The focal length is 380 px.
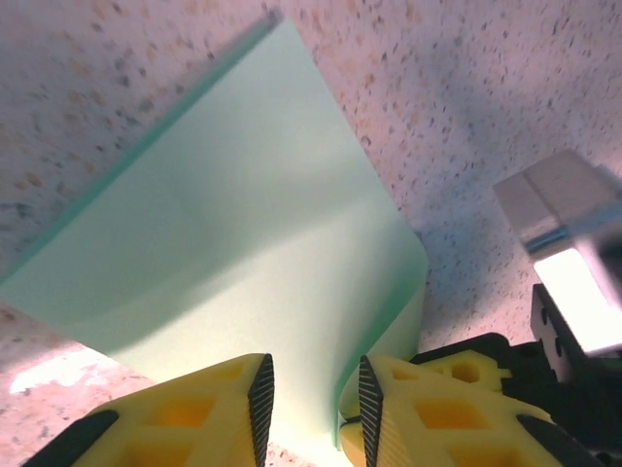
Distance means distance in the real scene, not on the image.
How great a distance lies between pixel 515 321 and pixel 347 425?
0.433 ft

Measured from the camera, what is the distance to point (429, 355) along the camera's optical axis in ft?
0.488

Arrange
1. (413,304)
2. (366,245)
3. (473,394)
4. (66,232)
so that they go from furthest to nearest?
(413,304)
(366,245)
(66,232)
(473,394)

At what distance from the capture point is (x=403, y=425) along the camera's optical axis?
0.193 ft

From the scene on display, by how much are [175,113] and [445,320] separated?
152mm

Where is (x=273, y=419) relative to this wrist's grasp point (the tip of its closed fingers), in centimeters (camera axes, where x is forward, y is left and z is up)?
(5.0, 1.5, -3.7)

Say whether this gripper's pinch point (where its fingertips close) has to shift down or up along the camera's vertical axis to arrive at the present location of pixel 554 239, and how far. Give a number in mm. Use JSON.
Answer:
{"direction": "up", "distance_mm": 33}

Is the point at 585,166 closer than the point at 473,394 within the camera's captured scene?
No

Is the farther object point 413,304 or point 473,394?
point 413,304

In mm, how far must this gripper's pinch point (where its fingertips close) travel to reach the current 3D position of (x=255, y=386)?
24

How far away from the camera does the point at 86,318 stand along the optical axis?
0.099m

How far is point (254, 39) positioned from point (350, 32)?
3.2 centimetres

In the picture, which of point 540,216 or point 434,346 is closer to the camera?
point 540,216

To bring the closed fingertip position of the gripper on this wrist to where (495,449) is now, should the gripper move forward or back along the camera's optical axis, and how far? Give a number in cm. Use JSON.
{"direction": "back", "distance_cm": 3.7}

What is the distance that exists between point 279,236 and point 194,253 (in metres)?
0.027

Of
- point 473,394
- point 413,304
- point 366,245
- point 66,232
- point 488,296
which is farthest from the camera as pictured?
point 488,296

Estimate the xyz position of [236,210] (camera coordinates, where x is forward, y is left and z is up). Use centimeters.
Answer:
(11.2, 2.2, 0.7)

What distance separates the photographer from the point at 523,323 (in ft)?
0.746

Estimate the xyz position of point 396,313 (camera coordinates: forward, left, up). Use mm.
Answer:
(163, -37, -35)

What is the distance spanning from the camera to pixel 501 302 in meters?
0.207

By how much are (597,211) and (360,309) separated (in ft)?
0.291

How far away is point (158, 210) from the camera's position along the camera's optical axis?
10.1 cm

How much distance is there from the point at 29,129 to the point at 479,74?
0.150 meters

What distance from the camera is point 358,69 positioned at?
0.120m

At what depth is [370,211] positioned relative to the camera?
0.139m

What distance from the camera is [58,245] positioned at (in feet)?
0.298

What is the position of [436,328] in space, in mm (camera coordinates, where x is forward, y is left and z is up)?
(182, -61, -46)
